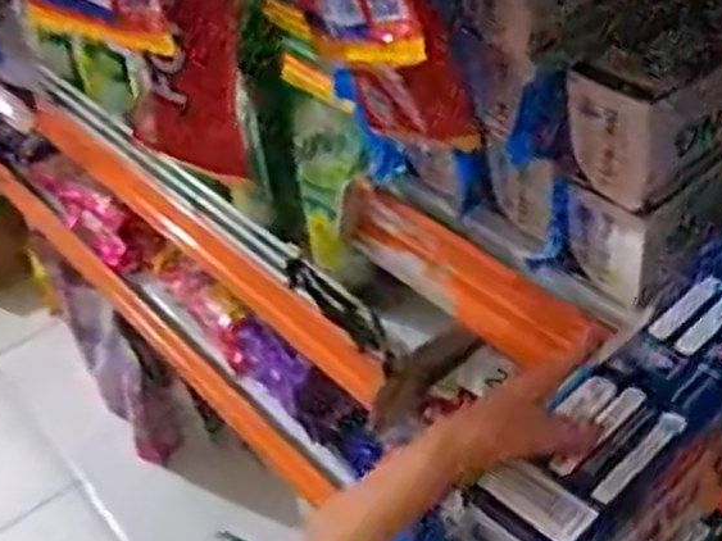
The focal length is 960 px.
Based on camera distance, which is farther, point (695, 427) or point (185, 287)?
point (185, 287)

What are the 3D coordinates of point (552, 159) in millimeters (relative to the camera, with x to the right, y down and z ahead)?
(72, -42, 357)

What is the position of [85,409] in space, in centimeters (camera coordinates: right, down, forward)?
(-44.1, 22.4, 161.6)

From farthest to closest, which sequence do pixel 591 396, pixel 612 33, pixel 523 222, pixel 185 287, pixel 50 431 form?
pixel 50 431
pixel 185 287
pixel 523 222
pixel 612 33
pixel 591 396

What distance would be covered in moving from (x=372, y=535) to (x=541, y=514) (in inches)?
1.77

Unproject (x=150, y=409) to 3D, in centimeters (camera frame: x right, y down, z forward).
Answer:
(-24.6, 16.4, 117.6)

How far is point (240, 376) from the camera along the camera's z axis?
0.887 metres

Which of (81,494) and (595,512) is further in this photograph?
(81,494)

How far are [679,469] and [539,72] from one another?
0.153 m

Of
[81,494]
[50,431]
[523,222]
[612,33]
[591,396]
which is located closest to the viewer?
[591,396]

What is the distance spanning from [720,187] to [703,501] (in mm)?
115

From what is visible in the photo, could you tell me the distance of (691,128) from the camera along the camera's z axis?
0.326 metres

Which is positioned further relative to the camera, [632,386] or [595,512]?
[632,386]

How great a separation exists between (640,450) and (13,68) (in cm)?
22.4

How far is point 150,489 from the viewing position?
1.707 metres

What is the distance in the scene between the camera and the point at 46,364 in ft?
5.095

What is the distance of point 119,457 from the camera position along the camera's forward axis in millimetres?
1669

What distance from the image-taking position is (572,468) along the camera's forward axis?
0.251m

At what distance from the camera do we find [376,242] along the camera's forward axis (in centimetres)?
47.3

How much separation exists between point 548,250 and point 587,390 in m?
0.118

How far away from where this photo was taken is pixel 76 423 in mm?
1622

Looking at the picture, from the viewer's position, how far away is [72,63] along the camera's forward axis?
31.4cm

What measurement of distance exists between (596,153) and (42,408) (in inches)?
56.06
